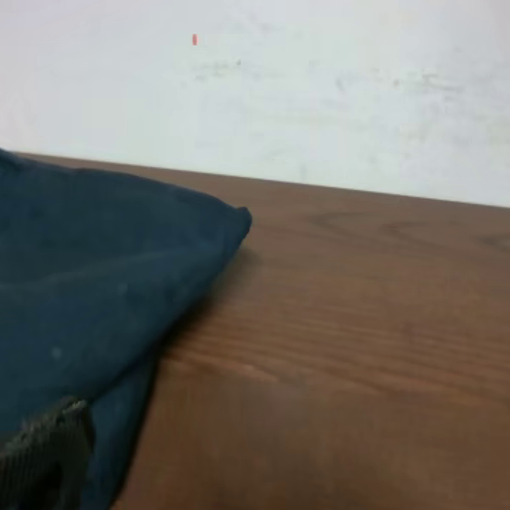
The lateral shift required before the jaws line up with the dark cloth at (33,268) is 18.2 centimeters left.
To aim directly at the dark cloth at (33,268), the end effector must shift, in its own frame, down.
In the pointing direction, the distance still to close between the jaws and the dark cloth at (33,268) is 19.3 centimeters.
